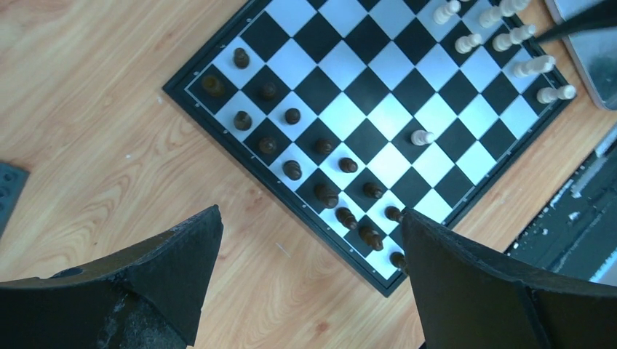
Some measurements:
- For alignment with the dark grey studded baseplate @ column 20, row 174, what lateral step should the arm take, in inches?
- Left by 10.8 in.
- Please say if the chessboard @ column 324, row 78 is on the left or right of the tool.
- Right.
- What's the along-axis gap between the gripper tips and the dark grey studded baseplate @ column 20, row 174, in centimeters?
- 10.4 cm.
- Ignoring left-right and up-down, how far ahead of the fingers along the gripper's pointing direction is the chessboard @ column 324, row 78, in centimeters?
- 19.2 cm.
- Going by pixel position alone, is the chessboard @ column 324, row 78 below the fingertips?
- No.
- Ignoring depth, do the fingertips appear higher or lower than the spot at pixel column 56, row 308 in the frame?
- Higher.
